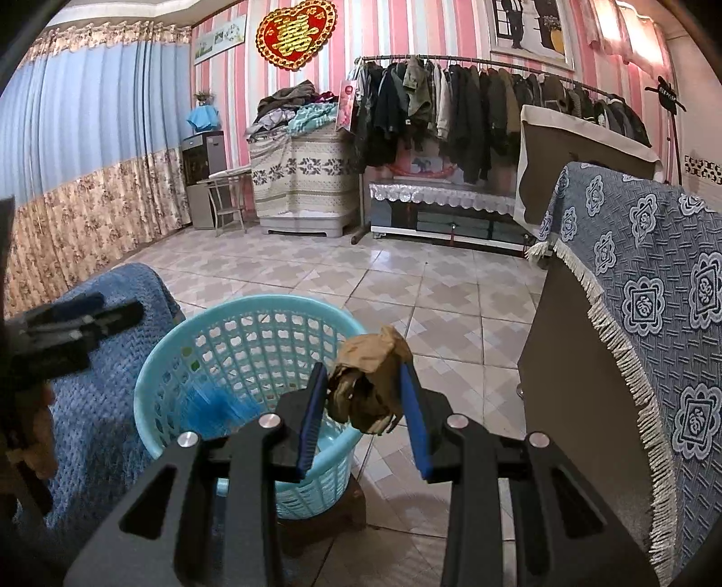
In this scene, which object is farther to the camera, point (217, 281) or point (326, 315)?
point (217, 281)

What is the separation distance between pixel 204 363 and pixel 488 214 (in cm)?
182.8

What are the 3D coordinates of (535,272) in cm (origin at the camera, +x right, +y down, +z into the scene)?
(110.3, -15.7, 151.9)

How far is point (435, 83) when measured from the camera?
126.9 cm

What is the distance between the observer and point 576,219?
1.418 feet

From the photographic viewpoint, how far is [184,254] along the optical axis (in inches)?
76.16

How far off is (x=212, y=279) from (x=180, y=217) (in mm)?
1635

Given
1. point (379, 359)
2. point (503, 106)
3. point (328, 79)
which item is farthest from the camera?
point (328, 79)

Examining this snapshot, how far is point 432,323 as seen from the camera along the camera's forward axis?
3.625ft

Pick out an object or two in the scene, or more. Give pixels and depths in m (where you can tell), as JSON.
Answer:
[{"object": "crumpled brown paper wad", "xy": [368, 384], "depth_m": 0.118}, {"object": "clothes rack", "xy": [474, 113], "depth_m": 1.253}, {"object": "low dark stool", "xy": [325, 524]}]

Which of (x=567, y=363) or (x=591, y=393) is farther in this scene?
(x=567, y=363)

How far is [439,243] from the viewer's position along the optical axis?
187.8 cm

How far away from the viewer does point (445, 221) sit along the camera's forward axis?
69.93 inches

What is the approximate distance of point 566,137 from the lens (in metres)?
1.029

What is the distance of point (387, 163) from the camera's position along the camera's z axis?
6.098ft

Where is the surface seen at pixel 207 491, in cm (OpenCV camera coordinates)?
(-4.1, 5.2, 5.2)

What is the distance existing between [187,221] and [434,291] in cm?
273.3
